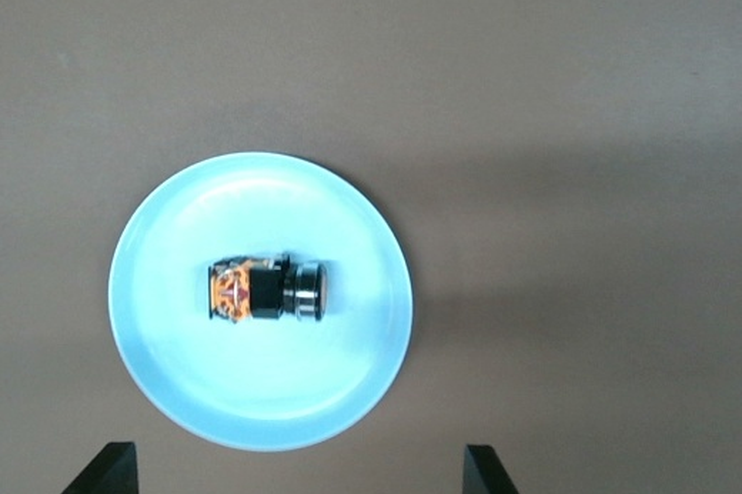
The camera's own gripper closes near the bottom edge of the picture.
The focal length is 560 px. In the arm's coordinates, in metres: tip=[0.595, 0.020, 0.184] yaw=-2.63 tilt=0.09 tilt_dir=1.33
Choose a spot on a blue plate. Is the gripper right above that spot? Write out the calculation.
Blue plate: pixel (253, 384)
Spot straight below the gripper: (337, 321)
Gap right in the picture ~ -0.055 m
Gap up in the picture ~ -0.043 m
Picture right, in the arm's axes = (cos(yaw), sin(yaw)) = (cos(-2.63), sin(-2.63)) = (-0.872, -0.490)
Picture up, in the arm's axes = (-sin(yaw), cos(yaw)) = (0.490, -0.872)
Move = gap right * picture right + gap up * picture up = -0.055 * (-0.872, -0.490) + (-0.043) * (0.490, -0.872) = (0.027, 0.064) m
New position = tip + move = (0.595, 0.020) + (0.027, 0.064) = (0.622, 0.084) m
Distance to move = sqrt(0.027**2 + 0.064**2) = 0.069 m
Lined up (within 0.02 m)? 0.069 >= 0.02, so no
